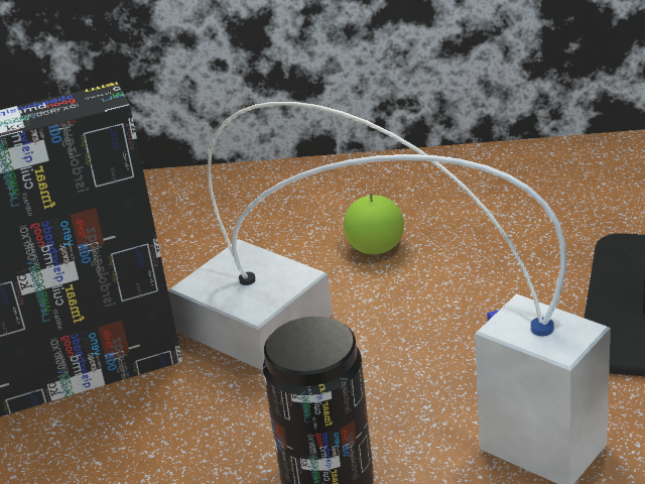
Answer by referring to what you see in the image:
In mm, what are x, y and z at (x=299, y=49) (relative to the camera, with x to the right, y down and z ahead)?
(-26, -219, 1493)

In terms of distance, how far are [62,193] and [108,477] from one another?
250 mm

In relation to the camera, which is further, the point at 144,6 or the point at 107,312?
the point at 144,6

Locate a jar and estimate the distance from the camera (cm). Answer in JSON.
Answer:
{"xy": [317, 403], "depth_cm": 100.8}

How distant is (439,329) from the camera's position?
126.9cm

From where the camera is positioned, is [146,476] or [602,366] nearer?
[602,366]

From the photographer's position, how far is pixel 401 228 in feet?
4.482

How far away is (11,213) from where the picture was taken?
112.3 cm

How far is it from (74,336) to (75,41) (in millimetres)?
425

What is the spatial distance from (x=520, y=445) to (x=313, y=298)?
0.909 feet

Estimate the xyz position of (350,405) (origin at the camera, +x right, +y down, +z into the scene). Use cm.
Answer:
(2.2, 12.8, 102.4)

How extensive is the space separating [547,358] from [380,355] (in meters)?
0.260

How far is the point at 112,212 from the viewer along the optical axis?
115.7cm

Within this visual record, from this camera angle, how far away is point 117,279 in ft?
3.916

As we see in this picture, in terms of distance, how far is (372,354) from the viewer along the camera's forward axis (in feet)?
4.091

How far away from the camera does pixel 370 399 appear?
119.3 centimetres

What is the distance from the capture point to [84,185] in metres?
1.134

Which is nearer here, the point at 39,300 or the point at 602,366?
the point at 602,366

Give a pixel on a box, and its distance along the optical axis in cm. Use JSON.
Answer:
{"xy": [40, 256], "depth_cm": 115.4}
